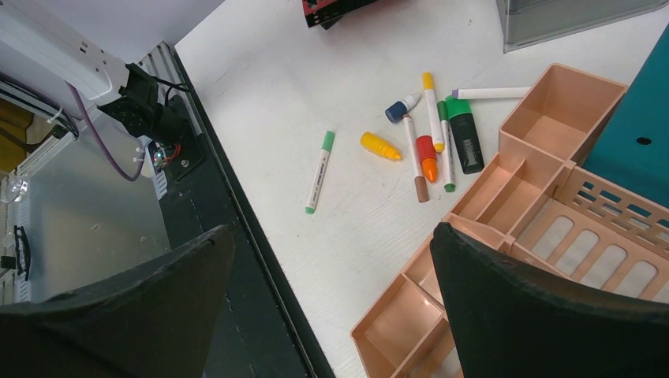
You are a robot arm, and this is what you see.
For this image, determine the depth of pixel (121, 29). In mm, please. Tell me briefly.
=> From the lens, pixel (121, 29) is about 733 mm away.
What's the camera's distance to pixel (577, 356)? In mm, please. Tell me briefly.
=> In camera coordinates, pixel (577, 356) has a depth of 61 mm.
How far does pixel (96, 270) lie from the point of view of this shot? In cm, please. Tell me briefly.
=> Relative to the camera, pixel (96, 270) sits at a depth of 59.5 cm.
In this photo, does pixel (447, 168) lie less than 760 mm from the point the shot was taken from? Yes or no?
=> yes
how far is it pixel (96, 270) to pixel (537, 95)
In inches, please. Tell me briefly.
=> The segment joining pixel (96, 270) and pixel (537, 95) has a length of 28.0 in.
